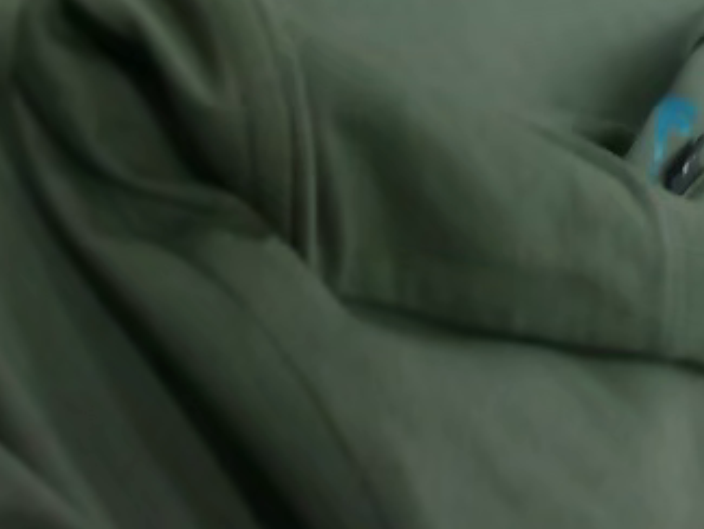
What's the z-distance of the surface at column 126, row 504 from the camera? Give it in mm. 225 mm, roughly.
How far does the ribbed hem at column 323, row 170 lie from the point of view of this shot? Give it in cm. About 28.0 cm from the camera.
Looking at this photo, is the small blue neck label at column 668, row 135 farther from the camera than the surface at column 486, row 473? Yep
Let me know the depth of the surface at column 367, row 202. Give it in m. 0.286 m, roughly.
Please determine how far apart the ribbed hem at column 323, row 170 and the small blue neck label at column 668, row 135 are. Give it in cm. That's roughly 17.4 cm.
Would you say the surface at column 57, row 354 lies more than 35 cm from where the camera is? Nope
